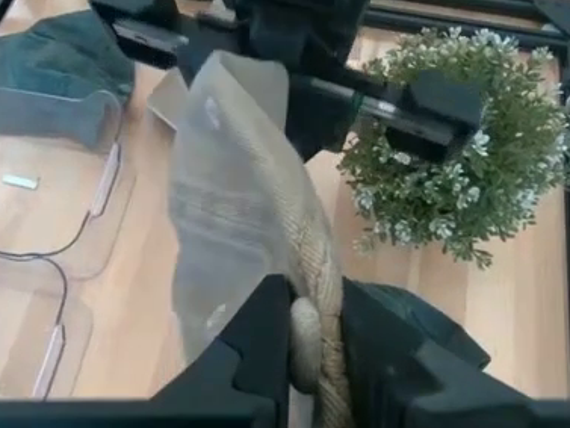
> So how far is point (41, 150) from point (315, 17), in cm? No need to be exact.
43
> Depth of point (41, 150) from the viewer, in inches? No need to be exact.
22
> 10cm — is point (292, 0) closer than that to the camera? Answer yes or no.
no
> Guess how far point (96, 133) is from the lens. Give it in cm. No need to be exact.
53
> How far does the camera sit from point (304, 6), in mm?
228
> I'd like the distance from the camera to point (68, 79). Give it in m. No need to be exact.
0.50
